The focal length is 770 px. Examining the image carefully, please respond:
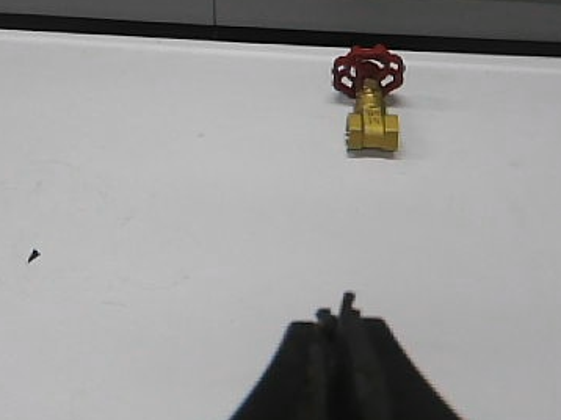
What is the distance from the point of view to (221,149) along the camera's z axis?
1.683ft

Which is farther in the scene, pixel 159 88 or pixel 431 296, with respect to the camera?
pixel 159 88

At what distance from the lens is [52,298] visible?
421 millimetres

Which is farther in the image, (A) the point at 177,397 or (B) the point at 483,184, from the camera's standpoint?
(B) the point at 483,184

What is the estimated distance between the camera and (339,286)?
1.421ft

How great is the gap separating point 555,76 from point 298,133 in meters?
0.22

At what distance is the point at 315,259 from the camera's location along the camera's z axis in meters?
0.45

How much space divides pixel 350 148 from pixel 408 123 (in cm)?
5.4

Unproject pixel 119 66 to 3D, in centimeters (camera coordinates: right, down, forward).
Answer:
(-11.8, -10.6, 57.6)

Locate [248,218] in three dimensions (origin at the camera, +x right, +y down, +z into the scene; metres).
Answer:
(-0.019, 0.005, 0.469)

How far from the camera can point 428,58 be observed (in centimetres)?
60.1

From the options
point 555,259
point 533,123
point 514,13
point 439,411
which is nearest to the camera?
point 439,411

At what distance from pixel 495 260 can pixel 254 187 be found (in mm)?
156

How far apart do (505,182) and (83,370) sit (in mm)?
285

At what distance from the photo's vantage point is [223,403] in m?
0.38

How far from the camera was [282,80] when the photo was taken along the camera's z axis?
0.57 metres

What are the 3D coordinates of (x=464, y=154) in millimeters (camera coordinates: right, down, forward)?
(126, -38, 519)

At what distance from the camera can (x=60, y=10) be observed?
1.968 ft

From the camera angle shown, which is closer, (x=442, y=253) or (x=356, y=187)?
(x=442, y=253)

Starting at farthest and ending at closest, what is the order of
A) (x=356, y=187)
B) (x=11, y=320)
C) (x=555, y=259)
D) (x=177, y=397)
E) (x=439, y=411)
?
(x=356, y=187)
(x=555, y=259)
(x=11, y=320)
(x=177, y=397)
(x=439, y=411)

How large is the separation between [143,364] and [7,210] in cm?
14.1

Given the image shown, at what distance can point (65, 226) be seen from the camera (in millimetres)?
459

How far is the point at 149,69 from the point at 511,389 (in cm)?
34.5
